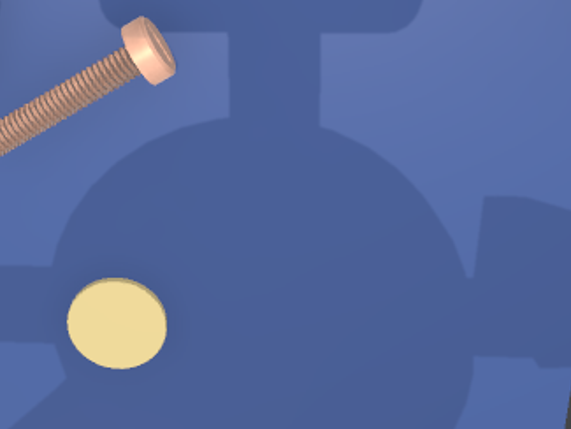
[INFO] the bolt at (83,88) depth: 17.6 centimeters
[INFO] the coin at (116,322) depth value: 20.1 centimeters
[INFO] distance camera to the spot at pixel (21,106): 18.6 centimeters
